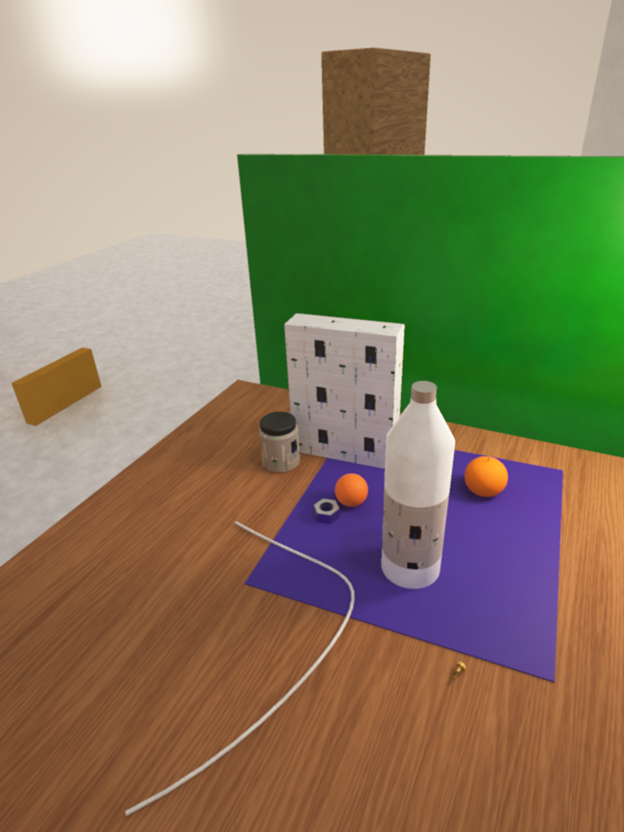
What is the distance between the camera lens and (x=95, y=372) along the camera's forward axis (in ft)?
9.90

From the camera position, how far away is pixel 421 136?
218.9cm

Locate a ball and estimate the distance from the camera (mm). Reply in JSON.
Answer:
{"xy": [351, 490], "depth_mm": 913}

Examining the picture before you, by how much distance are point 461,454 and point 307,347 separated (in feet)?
1.24

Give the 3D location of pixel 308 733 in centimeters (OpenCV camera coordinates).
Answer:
(-0.4, 36.4, 61.9)

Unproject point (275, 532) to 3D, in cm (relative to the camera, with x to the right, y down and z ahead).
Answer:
(-6.0, 19.5, 90.3)

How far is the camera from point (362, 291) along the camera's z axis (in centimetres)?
124.4

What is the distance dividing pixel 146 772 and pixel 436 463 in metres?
0.48

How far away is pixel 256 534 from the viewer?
893mm

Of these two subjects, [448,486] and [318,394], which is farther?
[318,394]

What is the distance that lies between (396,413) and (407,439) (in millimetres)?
322

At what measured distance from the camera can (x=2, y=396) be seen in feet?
9.96

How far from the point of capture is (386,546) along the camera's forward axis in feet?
2.56

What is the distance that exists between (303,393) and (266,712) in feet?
1.80

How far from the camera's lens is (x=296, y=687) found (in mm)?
661

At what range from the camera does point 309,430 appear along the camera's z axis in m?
1.05

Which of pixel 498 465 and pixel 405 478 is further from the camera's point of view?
pixel 498 465

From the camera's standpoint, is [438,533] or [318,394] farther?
[318,394]
